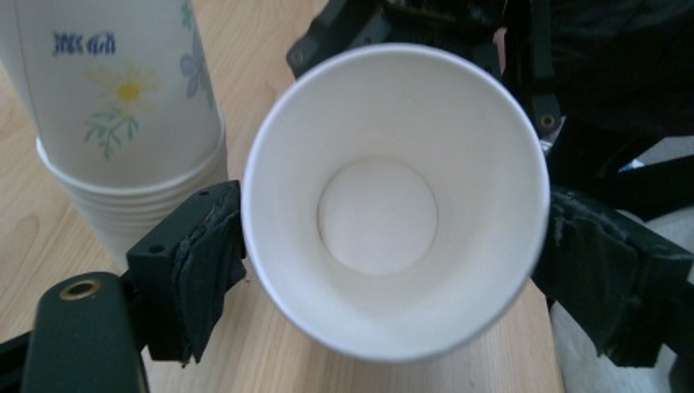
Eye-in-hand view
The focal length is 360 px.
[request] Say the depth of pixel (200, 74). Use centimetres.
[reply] 13.1
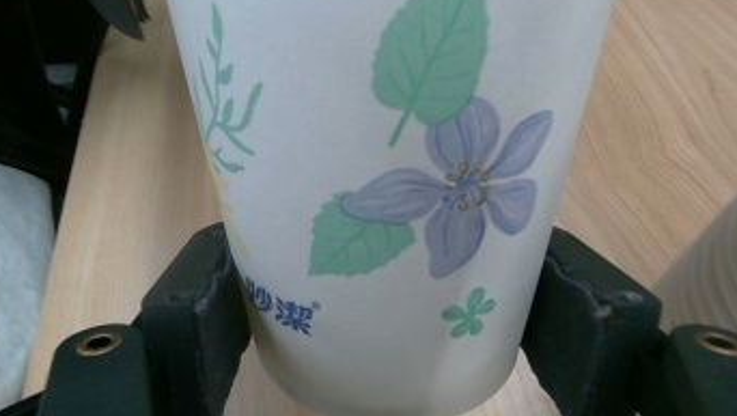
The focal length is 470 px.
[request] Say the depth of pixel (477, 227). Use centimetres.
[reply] 6.0
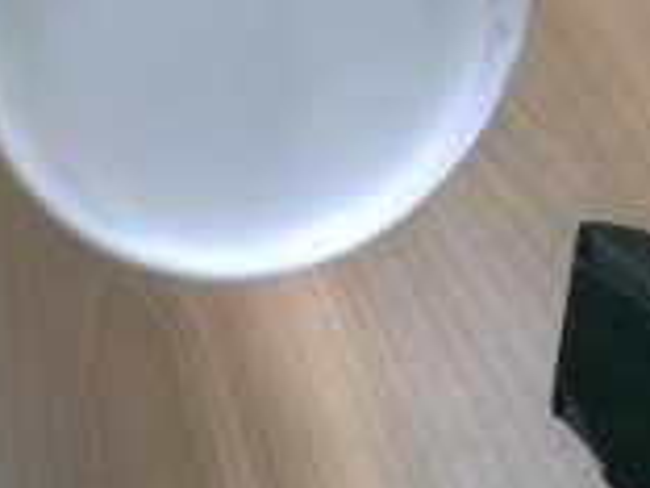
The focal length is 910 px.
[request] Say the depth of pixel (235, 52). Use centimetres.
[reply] 9.1
